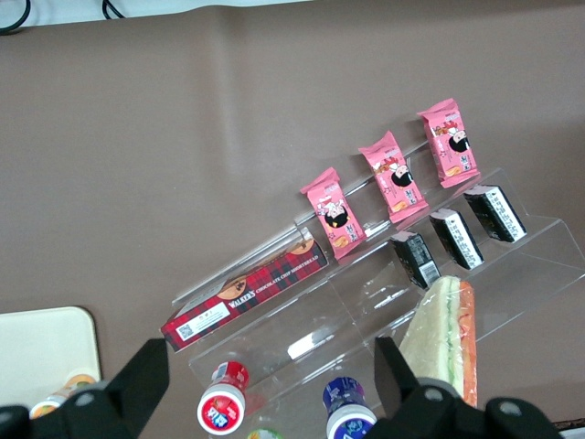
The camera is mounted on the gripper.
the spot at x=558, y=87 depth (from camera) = 57.1 centimeters.
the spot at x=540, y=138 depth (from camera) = 57.5 centimeters.
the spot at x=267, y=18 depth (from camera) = 55.8 centimeters.
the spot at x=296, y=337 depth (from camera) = 58.0 centimeters.
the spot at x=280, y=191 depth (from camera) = 57.1 centimeters.
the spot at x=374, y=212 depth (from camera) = 57.3 centimeters.
